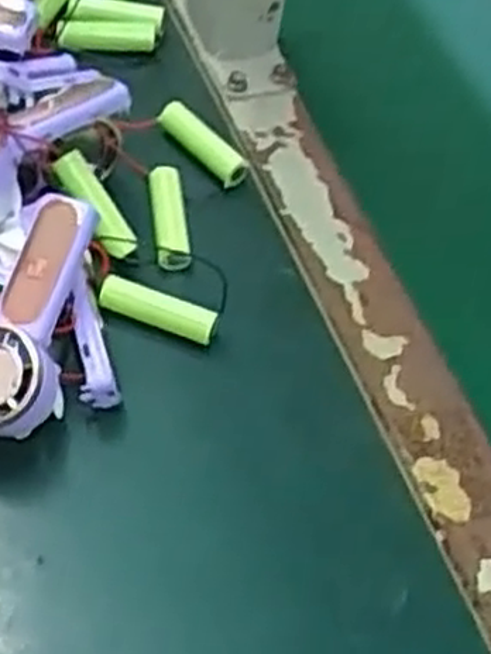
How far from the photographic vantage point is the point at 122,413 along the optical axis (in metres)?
0.402

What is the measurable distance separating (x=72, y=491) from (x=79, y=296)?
3.11 inches

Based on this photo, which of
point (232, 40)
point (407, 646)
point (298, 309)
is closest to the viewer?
point (407, 646)

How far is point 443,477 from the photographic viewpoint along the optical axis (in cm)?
40.5

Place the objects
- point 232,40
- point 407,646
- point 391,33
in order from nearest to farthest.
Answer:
point 407,646 < point 232,40 < point 391,33

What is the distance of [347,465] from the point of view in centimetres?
40.6

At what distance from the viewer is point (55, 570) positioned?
0.367 metres

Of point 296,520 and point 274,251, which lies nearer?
point 296,520

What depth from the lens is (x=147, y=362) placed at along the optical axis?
0.424 meters

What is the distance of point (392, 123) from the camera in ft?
2.206

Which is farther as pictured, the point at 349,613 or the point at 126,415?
the point at 126,415

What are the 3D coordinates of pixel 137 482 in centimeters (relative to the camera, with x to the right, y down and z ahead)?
(-4.2, 6.1, 39.1)

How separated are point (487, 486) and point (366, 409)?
5.6 cm

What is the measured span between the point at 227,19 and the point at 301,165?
97 mm

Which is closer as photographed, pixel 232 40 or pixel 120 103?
pixel 120 103

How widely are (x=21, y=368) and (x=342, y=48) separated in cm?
36.7

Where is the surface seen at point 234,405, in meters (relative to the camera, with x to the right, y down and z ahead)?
(-0.004, 0.032, 0.415)

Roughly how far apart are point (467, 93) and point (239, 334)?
0.292m

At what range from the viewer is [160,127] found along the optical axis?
499 mm

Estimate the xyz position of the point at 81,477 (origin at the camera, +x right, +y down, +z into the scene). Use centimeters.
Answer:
(-6.5, 5.9, 39.2)

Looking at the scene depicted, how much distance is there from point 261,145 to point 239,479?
19.4cm

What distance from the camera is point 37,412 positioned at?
37.3 cm

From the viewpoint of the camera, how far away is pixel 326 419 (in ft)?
1.370
